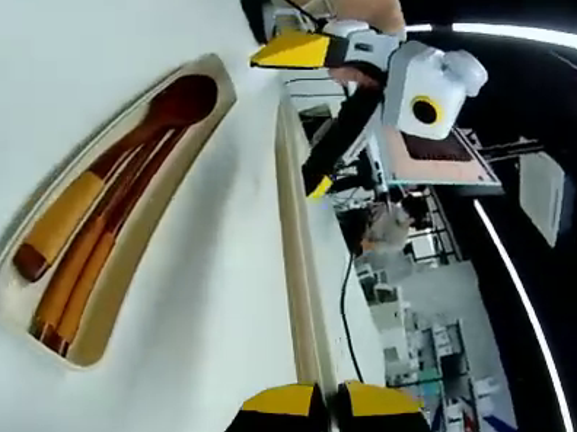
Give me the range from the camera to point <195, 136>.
0.228 m.
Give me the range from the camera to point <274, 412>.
0.079 m.
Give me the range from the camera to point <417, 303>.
5.112 m.
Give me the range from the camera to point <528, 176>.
2.603 m.
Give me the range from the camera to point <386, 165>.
0.623 m.
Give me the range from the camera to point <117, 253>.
0.137 m.
